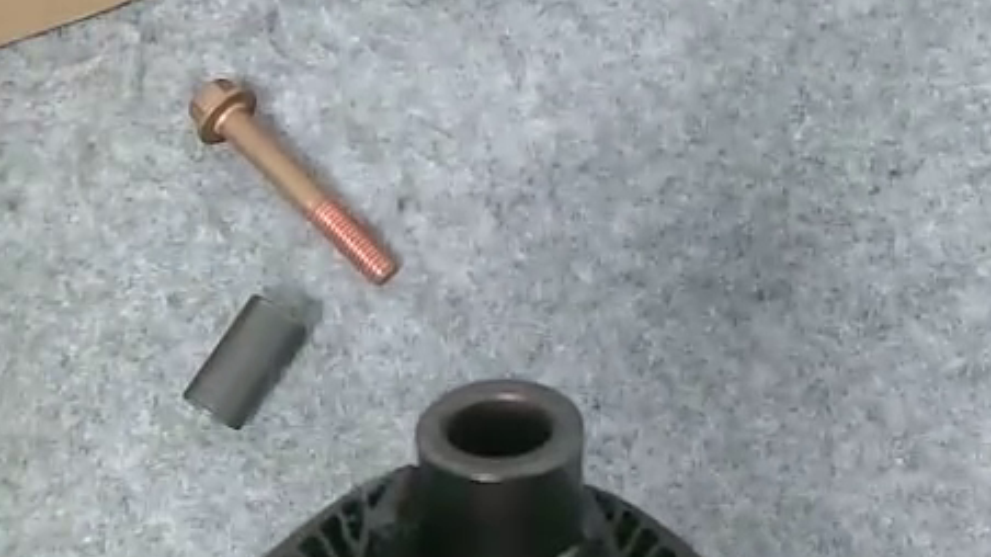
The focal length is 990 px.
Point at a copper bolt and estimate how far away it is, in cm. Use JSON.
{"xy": [220, 112], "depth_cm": 28.2}
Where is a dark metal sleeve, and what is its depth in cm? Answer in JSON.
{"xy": [498, 481], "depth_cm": 11.6}
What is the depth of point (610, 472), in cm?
27.6
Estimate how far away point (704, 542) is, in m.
0.272
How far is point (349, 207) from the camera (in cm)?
29.1
